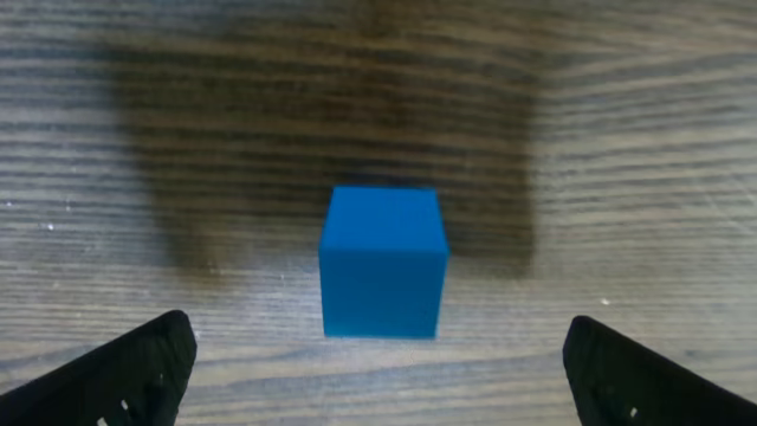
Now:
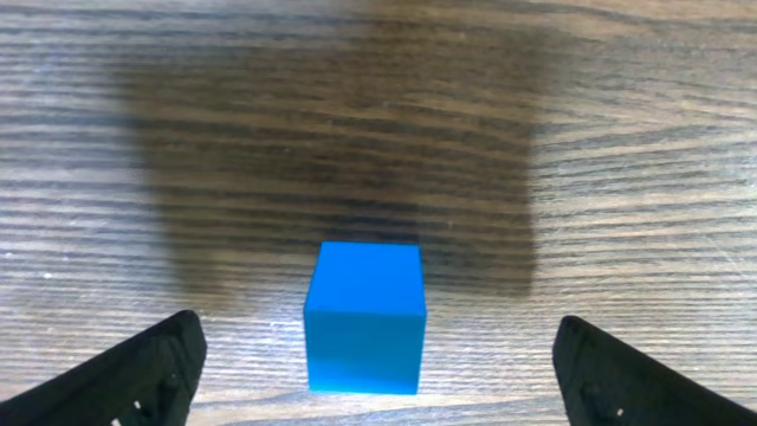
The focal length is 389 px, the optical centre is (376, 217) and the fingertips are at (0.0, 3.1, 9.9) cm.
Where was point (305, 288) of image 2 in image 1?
[317, 237]
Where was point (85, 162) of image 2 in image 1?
[85, 102]
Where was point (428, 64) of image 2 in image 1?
out of view
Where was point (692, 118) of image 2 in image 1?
[730, 45]
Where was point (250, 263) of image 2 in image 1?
[260, 211]
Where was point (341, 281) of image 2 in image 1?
[356, 222]
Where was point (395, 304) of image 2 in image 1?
[414, 244]
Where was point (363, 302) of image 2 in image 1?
[381, 241]
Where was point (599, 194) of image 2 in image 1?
[624, 132]
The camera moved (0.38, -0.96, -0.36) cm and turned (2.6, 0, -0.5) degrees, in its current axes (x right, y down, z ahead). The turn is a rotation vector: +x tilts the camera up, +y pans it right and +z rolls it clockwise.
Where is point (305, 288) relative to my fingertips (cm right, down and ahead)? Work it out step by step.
Match in image 1: (317, 237)
Lens distortion: small
Corrected for the turn = (317, 237) rotated by (-2.6, 0, 0.5) degrees = (317, 254)
Disparity in y = 254 - 288 = -34 px
Pixels from centre = 254 - 217 = 37 px
Depth = (focal length × move down - pixels from centre × move ahead) / disparity = (389 × (-0.96) - 37 × (-0.36)) / (-34) = (-373.44 - (-13.32)) / (-34) = -360.12 / (-34) = 10.6 cm
Right of the camera = (x - centre x) × depth / focal length = (305 - 376) × 10.6 / 389 = -1.9 cm
Down from the camera = (y - centre y) × depth / focal length = (288 - 217) × 10.6 / 389 = 1.9 cm
Offset = (right, down, depth) - fingertips = (-1.9, 1.9, 10.6) - (0.0, 3.1, 9.9) = (-1.9, -1.2, 0.7) cm
Is that point where the fingertips would close? maybe
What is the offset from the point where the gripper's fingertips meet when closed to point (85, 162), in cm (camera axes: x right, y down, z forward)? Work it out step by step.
Match in image 1: (85, 102)
Lens distortion: small
Corrected for the turn = (85, 102) rotated by (-2.6, 0, 0.5) degrees = (90, 118)
Disparity in y = 118 - 162 = -44 px
Pixels from centre = 118 - 217 = -99 px
Depth = (focal length × move down - pixels from centre × move ahead) / disparity = (389 × (-0.96) - (-99) × (-0.36)) / (-44) = (-373.44 - 35.64) / (-44) = -409.08 / (-44) = 9.3 cm
Right of the camera = (x - centre x) × depth / focal length = (85 - 376) × 9.3 / 389 = -7.0 cm
Down from the camera = (y - centre y) × depth / focal length = (162 - 217) × 9.3 / 389 = -1.3 cm
Offset = (right, down, depth) - fingertips = (-7.0, -1.3, 9.3) - (0.0, 3.1, 9.9) = (-7.0, -4.4, -0.6) cm
Is that point where the fingertips would close? no
